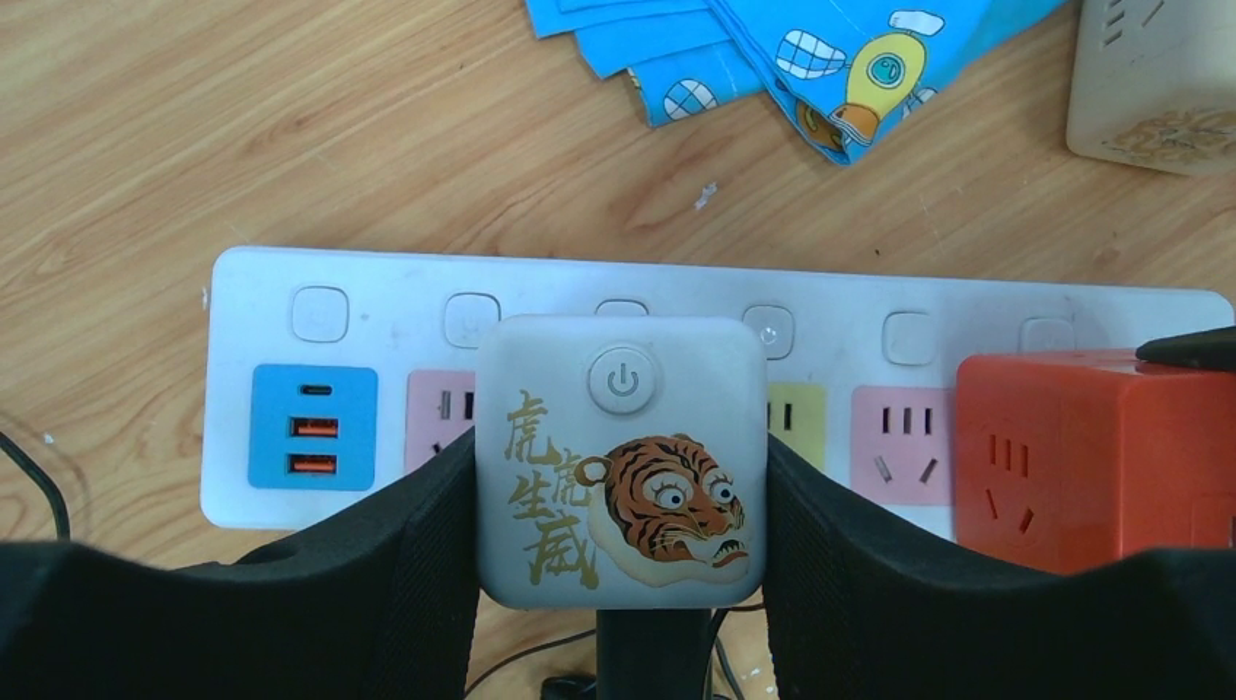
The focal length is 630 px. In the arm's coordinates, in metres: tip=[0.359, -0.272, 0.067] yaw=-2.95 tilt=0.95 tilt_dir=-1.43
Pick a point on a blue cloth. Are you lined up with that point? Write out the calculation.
Blue cloth: at (688, 80)
Spot straight below the gripper: (626, 434)
Error right in the picture: about 0.021 m
Error up in the picture: about 0.112 m
Picture right, in the arm's axes = (cos(yaw), sin(yaw)) = (cos(-2.95), sin(-2.95)) = (-0.982, -0.190)
Picture up, in the arm's axes = (-sin(yaw), cos(yaw)) = (0.190, -0.982)
Move = error right * picture right + error up * picture up = 0.021 * (-0.982, -0.190) + 0.112 * (0.190, -0.982) = (0.001, -0.114) m
New position = tip + move = (0.359, -0.272) + (0.001, -0.114) = (0.360, -0.386) m
Length of the move = sqrt(0.001^2 + (-0.114)^2) = 0.114 m
Lined up (within 0.02 m)? 0.114 >= 0.02, so no
